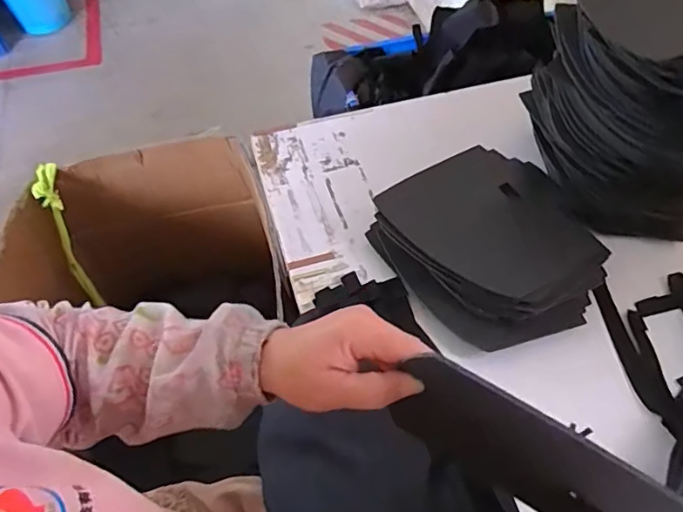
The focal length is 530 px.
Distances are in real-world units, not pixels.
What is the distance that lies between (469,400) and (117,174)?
85.8cm

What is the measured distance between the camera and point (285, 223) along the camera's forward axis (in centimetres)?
73.7

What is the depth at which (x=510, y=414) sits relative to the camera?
43.8 centimetres

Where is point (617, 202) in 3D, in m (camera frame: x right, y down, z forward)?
(0.344, -0.067, 0.648)

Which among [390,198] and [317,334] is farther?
[390,198]

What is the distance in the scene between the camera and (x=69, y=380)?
1.256 feet

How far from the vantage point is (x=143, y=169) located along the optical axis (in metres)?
1.055

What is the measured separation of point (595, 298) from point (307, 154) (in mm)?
445

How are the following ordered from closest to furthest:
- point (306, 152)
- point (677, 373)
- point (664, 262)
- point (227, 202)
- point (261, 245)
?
point (677, 373), point (664, 262), point (306, 152), point (227, 202), point (261, 245)

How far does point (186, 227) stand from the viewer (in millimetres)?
1280

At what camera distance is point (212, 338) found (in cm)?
36.5

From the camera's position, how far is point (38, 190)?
3.244ft

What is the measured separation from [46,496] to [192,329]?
0.148 meters

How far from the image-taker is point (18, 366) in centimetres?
34.3

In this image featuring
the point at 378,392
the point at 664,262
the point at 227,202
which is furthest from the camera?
the point at 227,202

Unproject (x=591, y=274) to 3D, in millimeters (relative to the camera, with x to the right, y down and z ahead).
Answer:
(289, 22, 603)

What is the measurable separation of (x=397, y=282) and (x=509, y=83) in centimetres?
44.2

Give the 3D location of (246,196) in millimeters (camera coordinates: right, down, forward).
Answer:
(-207, -131, 1190)

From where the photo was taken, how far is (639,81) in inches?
23.85

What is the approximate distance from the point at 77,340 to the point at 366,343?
0.215 metres

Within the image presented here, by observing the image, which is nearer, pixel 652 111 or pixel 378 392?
pixel 378 392

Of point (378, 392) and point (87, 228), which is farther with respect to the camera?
point (87, 228)

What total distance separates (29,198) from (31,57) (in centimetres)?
139.3
